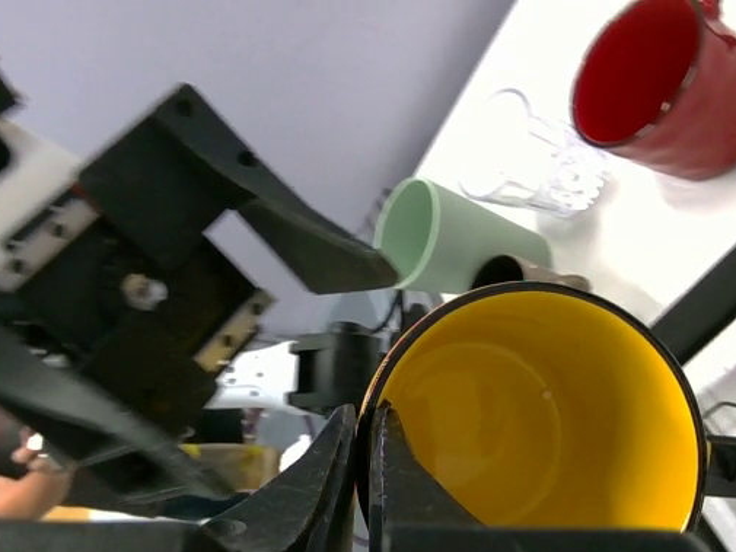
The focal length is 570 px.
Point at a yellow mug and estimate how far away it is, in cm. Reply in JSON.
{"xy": [539, 401], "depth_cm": 18.0}
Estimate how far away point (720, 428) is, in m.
0.341
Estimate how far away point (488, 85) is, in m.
0.593
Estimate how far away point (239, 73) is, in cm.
59.1
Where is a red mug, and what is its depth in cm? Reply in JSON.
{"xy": [714, 86], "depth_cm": 30.6}
